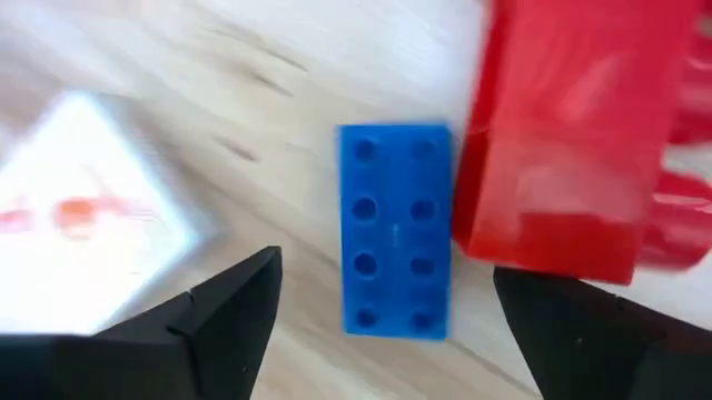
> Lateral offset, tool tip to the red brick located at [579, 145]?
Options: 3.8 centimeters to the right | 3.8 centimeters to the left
3.8 centimeters to the right
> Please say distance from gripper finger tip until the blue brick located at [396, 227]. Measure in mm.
13 millimeters
